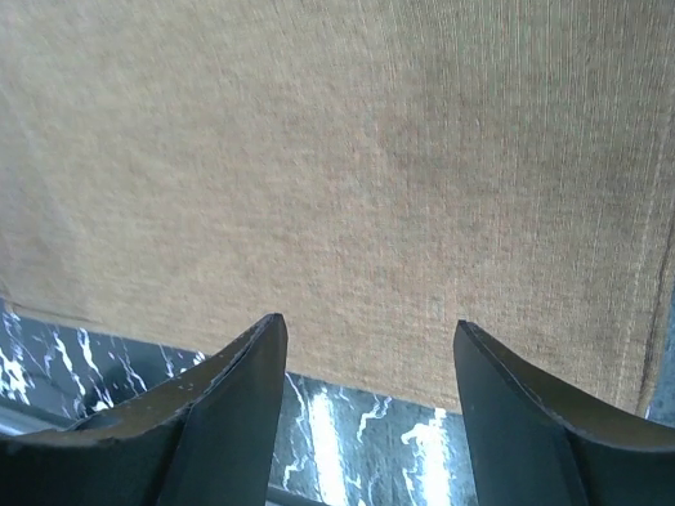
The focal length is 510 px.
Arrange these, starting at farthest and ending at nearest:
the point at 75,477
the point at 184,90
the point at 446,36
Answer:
1. the point at 184,90
2. the point at 446,36
3. the point at 75,477

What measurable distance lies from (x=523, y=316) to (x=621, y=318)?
40 mm

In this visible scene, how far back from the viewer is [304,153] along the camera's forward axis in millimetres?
251

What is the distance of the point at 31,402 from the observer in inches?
19.42

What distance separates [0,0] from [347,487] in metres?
0.369

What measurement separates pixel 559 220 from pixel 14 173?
0.370 metres

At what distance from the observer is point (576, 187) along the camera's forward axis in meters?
0.194

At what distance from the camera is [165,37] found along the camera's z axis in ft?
0.883

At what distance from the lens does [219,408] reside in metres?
0.089

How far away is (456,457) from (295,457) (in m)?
0.116

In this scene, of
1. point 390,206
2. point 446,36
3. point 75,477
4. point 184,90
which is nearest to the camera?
point 75,477

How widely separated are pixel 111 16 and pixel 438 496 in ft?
1.062

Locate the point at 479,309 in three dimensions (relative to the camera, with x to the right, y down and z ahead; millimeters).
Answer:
(67, 27, 232)

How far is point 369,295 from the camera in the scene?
26.0 centimetres

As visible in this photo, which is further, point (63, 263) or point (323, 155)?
point (63, 263)

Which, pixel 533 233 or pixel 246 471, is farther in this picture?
pixel 533 233

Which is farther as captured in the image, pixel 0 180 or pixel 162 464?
pixel 0 180

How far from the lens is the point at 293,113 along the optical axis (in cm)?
24.6

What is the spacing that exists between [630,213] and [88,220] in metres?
0.328

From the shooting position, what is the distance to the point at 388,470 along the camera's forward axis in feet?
0.972

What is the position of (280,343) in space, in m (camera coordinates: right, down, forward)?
(-0.016, 0.026, 0.144)

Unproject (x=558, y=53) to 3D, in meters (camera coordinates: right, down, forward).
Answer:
(0.082, -0.074, 0.182)

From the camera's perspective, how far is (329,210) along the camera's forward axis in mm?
254
